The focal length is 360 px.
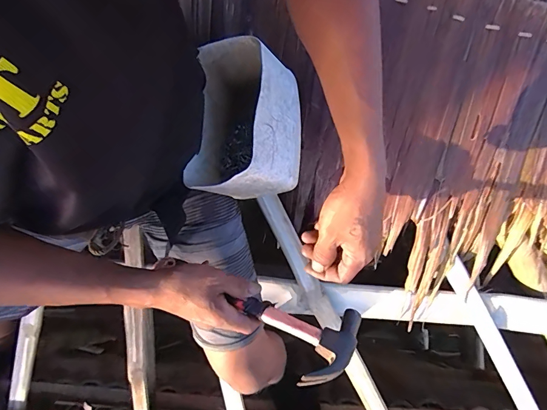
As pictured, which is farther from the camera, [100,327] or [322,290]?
[100,327]

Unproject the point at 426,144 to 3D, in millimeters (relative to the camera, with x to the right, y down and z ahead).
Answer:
(246, -98, 587)

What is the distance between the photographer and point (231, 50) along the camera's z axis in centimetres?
49.0

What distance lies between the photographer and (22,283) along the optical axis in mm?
351

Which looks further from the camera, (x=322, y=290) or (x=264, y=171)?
(x=322, y=290)

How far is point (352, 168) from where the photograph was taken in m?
0.35

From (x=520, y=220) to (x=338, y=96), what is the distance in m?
0.52

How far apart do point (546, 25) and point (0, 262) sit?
74.8 cm

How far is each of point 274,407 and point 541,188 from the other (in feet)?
2.62

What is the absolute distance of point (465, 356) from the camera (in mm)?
1707

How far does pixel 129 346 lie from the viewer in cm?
79.9

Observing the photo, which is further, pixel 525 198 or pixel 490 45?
pixel 525 198

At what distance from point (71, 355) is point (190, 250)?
1.84 meters

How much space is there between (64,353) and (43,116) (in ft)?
7.01

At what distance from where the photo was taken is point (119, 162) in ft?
1.16

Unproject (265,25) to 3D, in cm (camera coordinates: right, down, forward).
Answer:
(-1.1, -26.3, 53.5)

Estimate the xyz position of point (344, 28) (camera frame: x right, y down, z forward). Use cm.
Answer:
(5.9, -14.9, 30.7)

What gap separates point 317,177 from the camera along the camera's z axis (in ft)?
2.04

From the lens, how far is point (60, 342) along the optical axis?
2.00m

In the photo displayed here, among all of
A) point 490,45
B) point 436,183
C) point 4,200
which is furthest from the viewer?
point 436,183

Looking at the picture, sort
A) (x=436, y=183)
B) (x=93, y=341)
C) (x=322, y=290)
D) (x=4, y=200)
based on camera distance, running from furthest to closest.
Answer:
(x=93, y=341) > (x=322, y=290) > (x=436, y=183) > (x=4, y=200)

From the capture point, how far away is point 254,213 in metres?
0.77

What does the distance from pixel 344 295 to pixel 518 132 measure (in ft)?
1.36
